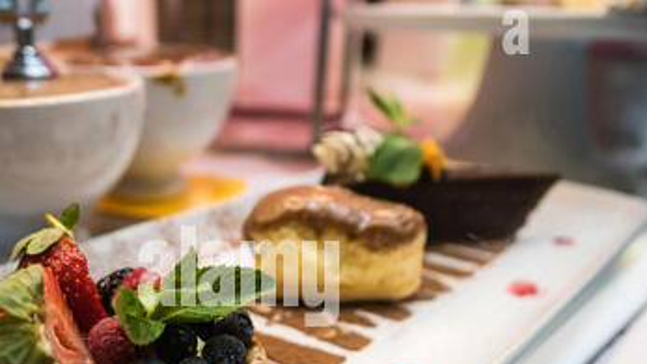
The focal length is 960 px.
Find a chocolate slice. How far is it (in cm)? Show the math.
Location: (467, 200)
Endpoints: (325, 182), (539, 200)
Size in the image = sqrt((539 - 325)**2 + (200 - 182)**2) = 215 px
True size ~ 9.8 cm
Depth = focal length * true size / size in the image = 960 * 9.8 / 215 = 43.8 cm
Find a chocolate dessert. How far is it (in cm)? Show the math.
Location: (429, 180)
Endpoints: (321, 139), (528, 213)
Size in the image = sqrt((528 - 321)**2 + (213 - 139)**2) = 220 px
True size ~ 9.8 cm
Depth = focal length * true size / size in the image = 960 * 9.8 / 220 = 42.8 cm
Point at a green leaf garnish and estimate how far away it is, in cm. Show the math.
Location: (189, 297)
Endpoints: (118, 316), (271, 277)
Size in the image = sqrt((271 - 118)**2 + (316 - 277)**2) = 158 px
True size ~ 4.5 cm
Depth = focal length * true size / size in the image = 960 * 4.5 / 158 = 27.3 cm
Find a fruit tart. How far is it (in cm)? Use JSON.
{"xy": [122, 344], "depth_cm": 27.3}
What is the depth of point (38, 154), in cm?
35.0
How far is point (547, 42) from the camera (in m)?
0.506
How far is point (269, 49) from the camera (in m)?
0.602
